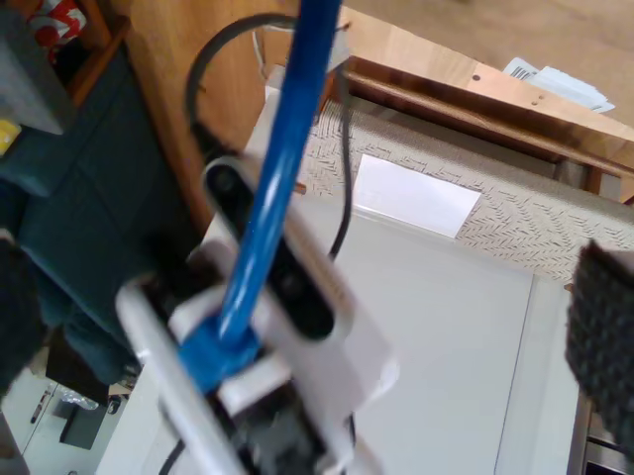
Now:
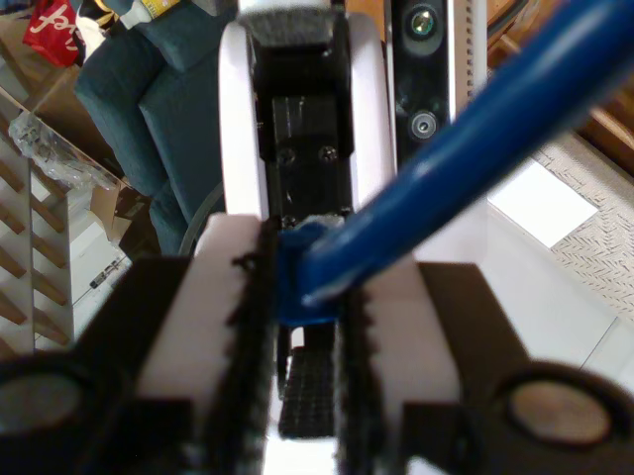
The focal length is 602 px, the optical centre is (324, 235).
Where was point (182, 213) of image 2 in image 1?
[99, 325]
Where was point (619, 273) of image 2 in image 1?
[520, 238]
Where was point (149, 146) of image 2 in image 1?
[41, 280]
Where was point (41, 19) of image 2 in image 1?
out of view
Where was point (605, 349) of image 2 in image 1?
[536, 307]
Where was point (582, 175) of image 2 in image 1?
[456, 169]
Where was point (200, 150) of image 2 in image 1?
[95, 262]
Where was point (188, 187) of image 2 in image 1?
[97, 301]
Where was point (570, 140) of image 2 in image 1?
[433, 142]
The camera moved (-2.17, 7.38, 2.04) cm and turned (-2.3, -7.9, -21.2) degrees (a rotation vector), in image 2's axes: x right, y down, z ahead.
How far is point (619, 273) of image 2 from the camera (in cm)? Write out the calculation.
Same point in image 1: (520, 238)
Lens distortion: small
Corrected for the turn = (520, 238) rotated by (2.3, 7.9, 21.2) degrees = (603, 304)
Parallax in y = 304 − 273 = 31 px
Pixels from centre = 304 − 235 = 69 px
Depth = (focal length × move down − pixels from centre × move ahead) ÷ parallax = (602 × 7.38 − 69 × 2.04) ÷ 31 = (4442.76 − 140.76) ÷ 31 = 4302 ÷ 31 = 138.8 cm
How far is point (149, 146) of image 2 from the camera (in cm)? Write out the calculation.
Same point in image 1: (41, 280)
Lens distortion: small
Corrected for the turn = (41, 280) rotated by (2.3, 7.9, 21.2) degrees = (142, 169)
Parallax in y = 169 − 146 = 23 px
Pixels from centre = 169 − 235 = -66 px
Depth = (focal length × move down − pixels from centre × move ahead) ÷ parallax = (602 × 7.38 − (-66) × 2.04) ÷ 23 = (4442.76 − (-134.64)) ÷ 23 = 4577.4 ÷ 23 = 199.0 cm
